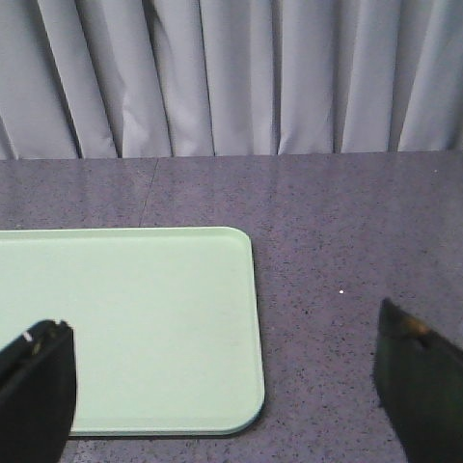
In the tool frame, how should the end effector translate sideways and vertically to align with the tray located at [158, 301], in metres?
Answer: 0.059 m to the left; 0.170 m down
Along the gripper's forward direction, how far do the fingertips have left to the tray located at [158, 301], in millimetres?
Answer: 315 mm
